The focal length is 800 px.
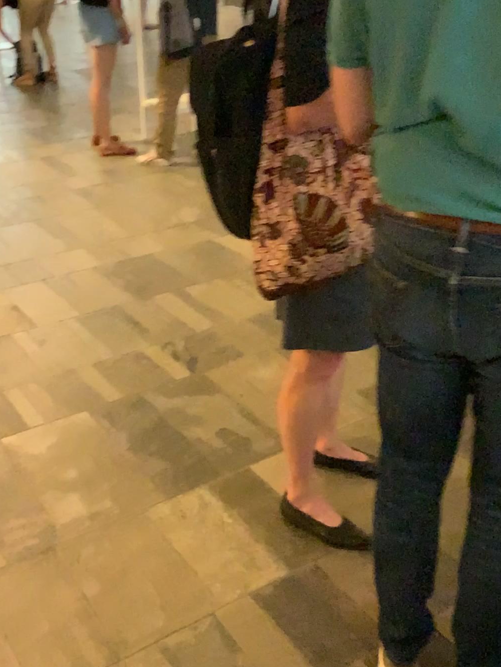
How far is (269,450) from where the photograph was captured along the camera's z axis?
2.41 meters

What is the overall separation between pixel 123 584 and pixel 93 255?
2.22m

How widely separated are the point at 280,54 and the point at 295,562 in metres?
1.19

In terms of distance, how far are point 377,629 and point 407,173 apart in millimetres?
967

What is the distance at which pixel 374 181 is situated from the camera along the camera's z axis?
4.13 ft

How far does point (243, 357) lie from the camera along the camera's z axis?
292 cm

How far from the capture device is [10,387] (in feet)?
9.17

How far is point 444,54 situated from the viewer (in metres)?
1.08

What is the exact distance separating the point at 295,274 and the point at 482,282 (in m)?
0.53

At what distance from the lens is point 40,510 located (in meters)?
2.19

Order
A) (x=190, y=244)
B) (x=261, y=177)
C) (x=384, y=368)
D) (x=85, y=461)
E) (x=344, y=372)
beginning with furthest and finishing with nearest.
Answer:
(x=190, y=244), (x=85, y=461), (x=344, y=372), (x=261, y=177), (x=384, y=368)

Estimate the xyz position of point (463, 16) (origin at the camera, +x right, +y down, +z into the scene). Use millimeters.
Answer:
(274, -407, 1041)

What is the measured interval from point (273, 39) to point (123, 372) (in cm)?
158

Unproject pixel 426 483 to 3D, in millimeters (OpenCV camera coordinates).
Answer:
(320, 274, 1434)

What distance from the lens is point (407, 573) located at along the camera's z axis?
1513 millimetres

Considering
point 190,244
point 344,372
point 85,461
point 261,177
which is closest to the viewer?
point 261,177

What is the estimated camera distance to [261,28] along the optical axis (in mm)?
1527

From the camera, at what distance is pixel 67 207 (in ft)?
15.0

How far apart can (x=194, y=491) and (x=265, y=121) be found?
3.65 ft

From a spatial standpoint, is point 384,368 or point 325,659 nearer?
point 384,368

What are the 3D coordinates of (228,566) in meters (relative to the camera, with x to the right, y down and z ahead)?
(-0.06, 0.58, 1.97)

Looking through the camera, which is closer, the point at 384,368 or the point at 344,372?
the point at 384,368
